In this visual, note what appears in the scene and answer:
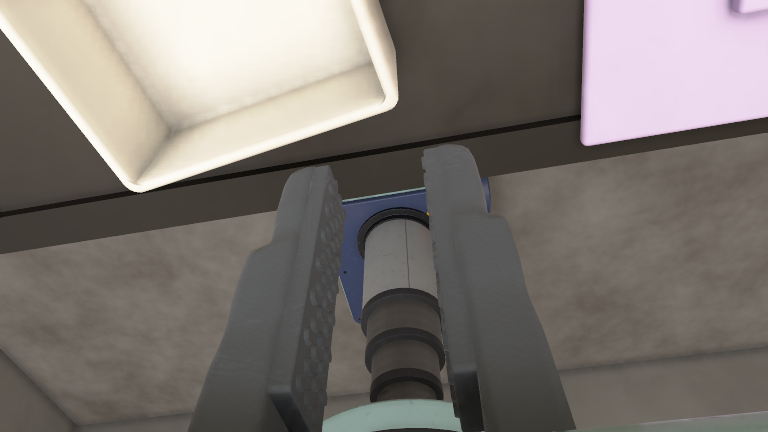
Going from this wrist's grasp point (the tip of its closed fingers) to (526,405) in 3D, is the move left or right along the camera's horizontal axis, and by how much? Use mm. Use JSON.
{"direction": "right", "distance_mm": 17}

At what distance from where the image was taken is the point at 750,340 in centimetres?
171.8

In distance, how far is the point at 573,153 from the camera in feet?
1.371

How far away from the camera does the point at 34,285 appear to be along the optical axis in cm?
155.7

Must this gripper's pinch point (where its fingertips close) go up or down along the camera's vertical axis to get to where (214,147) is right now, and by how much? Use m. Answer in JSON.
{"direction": "up", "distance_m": 0.029}

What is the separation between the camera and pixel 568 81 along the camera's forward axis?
15.40 inches

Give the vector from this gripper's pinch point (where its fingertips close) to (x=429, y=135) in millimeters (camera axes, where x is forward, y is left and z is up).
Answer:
(285, -39, 49)

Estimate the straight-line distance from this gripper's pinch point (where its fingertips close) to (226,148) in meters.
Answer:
0.229

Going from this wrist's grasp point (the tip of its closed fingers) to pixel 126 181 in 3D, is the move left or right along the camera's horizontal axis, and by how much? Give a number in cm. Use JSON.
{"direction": "left", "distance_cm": 17.6}

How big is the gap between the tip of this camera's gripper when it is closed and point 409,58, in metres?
0.268

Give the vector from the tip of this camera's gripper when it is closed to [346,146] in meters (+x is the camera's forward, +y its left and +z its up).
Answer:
(0.291, 0.032, 0.041)

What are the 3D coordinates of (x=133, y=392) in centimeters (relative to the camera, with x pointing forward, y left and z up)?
(189.1, 95.3, -67.2)

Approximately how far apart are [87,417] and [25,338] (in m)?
0.481

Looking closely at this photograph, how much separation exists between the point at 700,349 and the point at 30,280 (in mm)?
2237

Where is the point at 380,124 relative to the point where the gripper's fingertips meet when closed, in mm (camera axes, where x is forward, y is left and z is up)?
(279, 3, 57)

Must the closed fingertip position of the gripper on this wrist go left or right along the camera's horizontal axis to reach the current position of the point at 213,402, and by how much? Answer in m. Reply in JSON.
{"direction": "left", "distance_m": 0.023}

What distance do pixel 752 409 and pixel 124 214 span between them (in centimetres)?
190.2

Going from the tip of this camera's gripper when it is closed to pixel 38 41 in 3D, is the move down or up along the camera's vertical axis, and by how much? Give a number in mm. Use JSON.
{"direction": "up", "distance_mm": 85}

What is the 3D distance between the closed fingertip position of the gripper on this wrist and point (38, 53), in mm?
269

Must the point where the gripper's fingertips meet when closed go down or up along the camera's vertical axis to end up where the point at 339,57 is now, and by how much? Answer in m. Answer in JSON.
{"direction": "up", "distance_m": 0.100}
